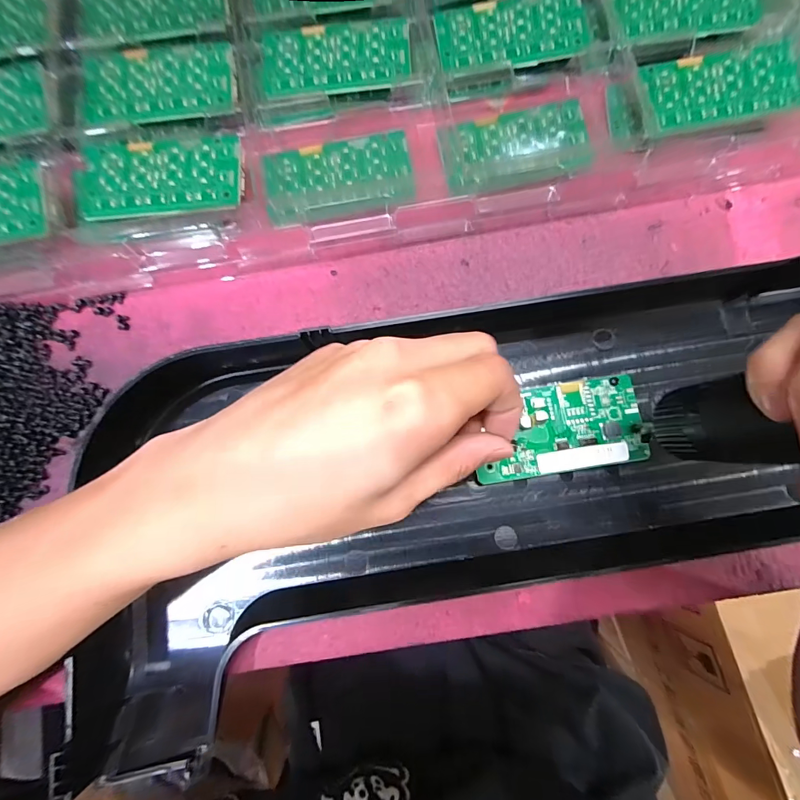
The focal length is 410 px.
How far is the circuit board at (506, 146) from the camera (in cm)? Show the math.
Edge pixels: (444, 166), (588, 133)
Physical size ≈ 9.5 cm
Size in the image = √((588 - 444)² + (166 - 133)²) = 148 px
Depth = focal length × physical size / size in the image = 410 × 9.5 / 148 = 26.3 cm
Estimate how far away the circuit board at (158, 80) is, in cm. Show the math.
Edge pixels: (81, 94), (236, 79)
Physical size ≈ 9.7 cm
Size in the image = √((236 - 81)² + (94 - 79)²) = 156 px
Depth = focal length × physical size / size in the image = 410 × 9.7 / 156 = 25.5 cm
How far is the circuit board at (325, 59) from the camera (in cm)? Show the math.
Edge pixels: (257, 67), (410, 52)
Physical size ≈ 9.9 cm
Size in the image = √((410 - 257)² + (67 - 52)²) = 154 px
Depth = focal length × physical size / size in the image = 410 × 9.9 / 154 = 26.4 cm
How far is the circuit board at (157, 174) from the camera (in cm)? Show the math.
Edge pixels: (74, 184), (242, 170)
Physical size ≈ 10.1 cm
Size in the image = √((242 - 74)² + (184 - 170)²) = 169 px
Depth = focal length × physical size / size in the image = 410 × 10.1 / 169 = 24.5 cm
